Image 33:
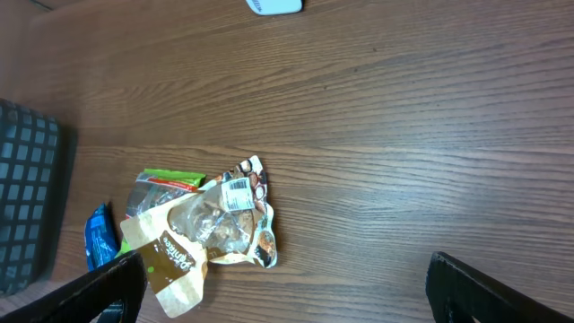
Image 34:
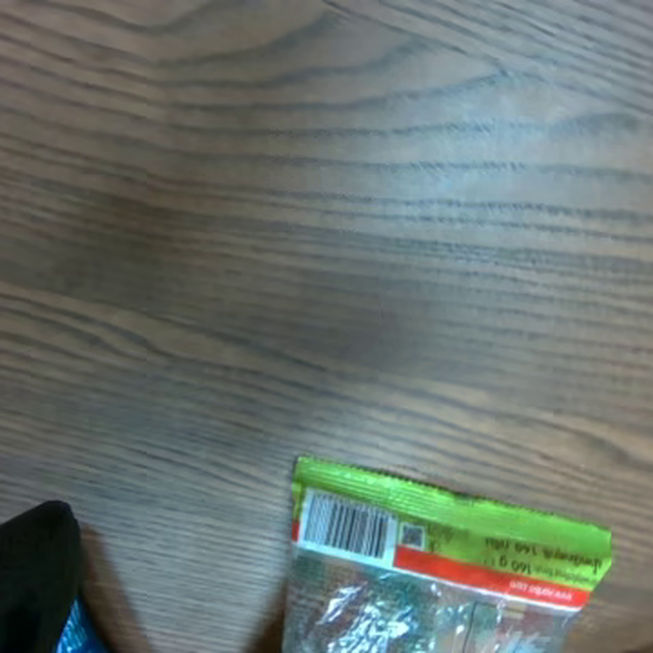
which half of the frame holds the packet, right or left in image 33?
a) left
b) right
a
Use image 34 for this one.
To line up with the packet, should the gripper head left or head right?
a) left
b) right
b
